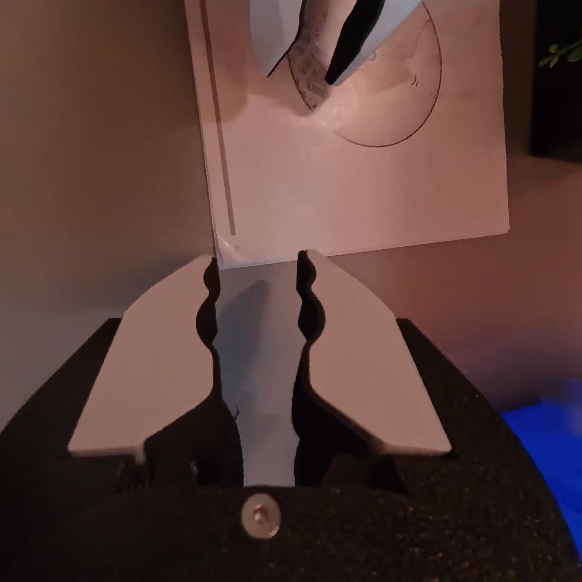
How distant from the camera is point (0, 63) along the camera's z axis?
0.117 meters

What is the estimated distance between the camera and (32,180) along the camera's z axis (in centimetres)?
12.3

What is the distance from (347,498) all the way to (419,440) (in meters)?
0.021

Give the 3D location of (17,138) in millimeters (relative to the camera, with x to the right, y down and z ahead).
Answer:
(-106, -59, 121)

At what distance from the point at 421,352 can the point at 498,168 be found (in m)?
0.175

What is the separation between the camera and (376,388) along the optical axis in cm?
7.6

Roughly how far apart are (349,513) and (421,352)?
4.5cm

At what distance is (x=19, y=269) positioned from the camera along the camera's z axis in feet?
0.406

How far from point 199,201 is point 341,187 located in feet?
0.236

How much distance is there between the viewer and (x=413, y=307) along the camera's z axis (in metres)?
0.193

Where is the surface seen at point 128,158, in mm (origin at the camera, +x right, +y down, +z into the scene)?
(-69, -56, 135)

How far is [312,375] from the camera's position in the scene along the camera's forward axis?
77 mm

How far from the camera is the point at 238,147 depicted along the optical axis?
15.2 cm

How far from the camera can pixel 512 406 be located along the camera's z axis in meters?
0.224

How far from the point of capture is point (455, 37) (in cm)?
19.0

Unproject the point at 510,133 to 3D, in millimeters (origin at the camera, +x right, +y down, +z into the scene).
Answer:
(129, -94, 209)

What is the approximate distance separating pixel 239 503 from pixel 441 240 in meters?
0.182
